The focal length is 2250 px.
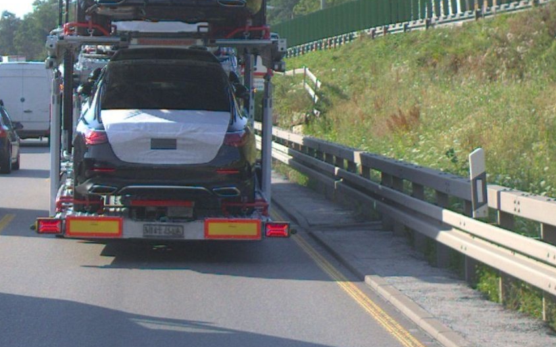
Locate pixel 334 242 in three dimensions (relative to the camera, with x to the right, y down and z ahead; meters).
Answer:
(0.65, 0.79, 25.93)

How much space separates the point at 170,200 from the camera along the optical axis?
23432mm

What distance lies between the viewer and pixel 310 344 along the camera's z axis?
50.1 feet

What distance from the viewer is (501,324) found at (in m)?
16.1

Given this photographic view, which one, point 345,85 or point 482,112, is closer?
point 482,112

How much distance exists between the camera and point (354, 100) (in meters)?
69.1

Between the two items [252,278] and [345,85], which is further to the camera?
[345,85]

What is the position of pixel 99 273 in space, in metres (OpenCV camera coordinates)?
(-1.68, 0.94, 21.24)

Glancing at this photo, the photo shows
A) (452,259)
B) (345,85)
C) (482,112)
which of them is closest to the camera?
(452,259)

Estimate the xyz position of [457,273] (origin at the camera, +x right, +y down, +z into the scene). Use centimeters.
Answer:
(166, 92, 2099)

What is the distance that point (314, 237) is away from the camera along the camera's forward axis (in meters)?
26.5

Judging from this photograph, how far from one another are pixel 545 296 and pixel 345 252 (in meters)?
6.98

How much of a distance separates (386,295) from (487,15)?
57.3 m

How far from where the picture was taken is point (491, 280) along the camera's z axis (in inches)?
796

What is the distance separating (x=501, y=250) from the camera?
1784cm

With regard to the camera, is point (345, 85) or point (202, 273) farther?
point (345, 85)

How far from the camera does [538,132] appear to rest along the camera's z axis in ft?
138

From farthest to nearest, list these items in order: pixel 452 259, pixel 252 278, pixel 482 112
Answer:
pixel 482 112 → pixel 452 259 → pixel 252 278

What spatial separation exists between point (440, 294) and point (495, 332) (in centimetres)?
324

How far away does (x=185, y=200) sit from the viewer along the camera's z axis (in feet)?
77.0

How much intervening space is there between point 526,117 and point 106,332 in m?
28.3

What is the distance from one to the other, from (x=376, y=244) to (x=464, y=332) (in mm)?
9113

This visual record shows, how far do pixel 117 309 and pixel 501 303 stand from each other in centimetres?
311
